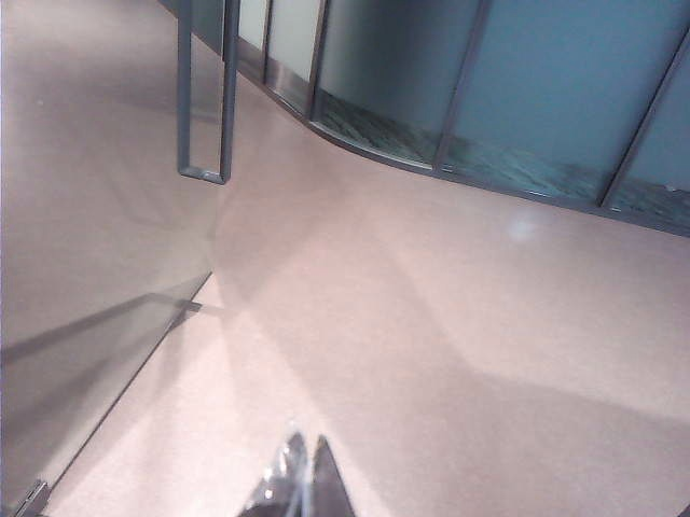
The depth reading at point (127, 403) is 1.14 meters.
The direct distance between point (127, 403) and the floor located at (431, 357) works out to 0.83 meters.
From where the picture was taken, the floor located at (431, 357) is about 1.47 meters away.
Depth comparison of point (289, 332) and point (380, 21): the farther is point (380, 21).
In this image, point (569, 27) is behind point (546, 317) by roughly 0.55 meters.
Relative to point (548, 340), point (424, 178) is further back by 1.08 meters.
